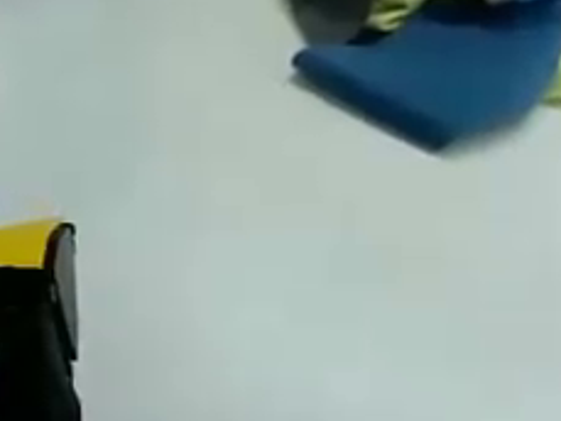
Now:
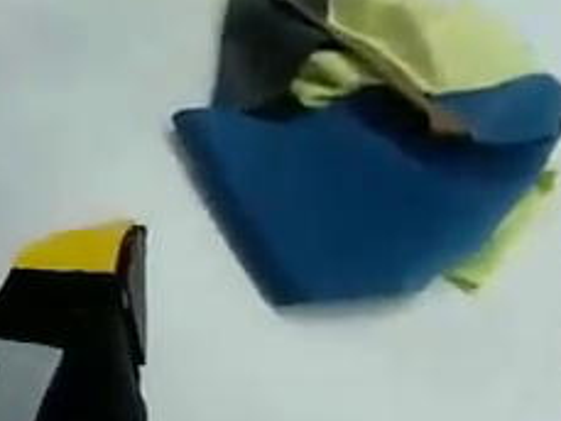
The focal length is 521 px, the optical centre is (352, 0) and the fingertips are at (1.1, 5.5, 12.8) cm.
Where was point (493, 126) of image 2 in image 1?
out of view
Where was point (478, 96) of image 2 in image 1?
out of view
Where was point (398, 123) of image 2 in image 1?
[461, 12]
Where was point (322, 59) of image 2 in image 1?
out of view
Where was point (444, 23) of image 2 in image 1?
out of view
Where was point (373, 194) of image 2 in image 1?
[467, 58]
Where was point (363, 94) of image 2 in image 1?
[427, 3]
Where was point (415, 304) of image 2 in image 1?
[528, 124]
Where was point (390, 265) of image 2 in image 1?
[503, 97]
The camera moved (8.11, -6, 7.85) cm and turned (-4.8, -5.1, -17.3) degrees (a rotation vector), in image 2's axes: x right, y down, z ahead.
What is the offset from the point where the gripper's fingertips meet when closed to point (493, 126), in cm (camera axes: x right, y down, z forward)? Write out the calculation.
Match in image 1: out of view, so can't triangulate
Depth by eye ~ 26.0 cm
Right of the camera ~ 7.4 cm
Down from the camera ~ 6.6 cm
From the fingertips = (right, down, depth) - fingertips = (7.4, 6.6, 26.0) - (1.1, 5.5, 12.8) = (6.3, 1.1, 13.2) cm
Would closing now pinch that exact spot? no
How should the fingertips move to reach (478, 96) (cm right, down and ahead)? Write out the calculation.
Match in image 1: out of view, so can't triangulate
Depth by eye ~ 28.3 cm
Right of the camera ~ 7.1 cm
Down from the camera ~ 5.4 cm
From the fingertips = (right, down, depth) - fingertips = (7.1, 5.4, 28.3) - (1.1, 5.5, 12.8) = (6.0, -0.1, 15.5) cm
Would closing now pinch that exact spot? no
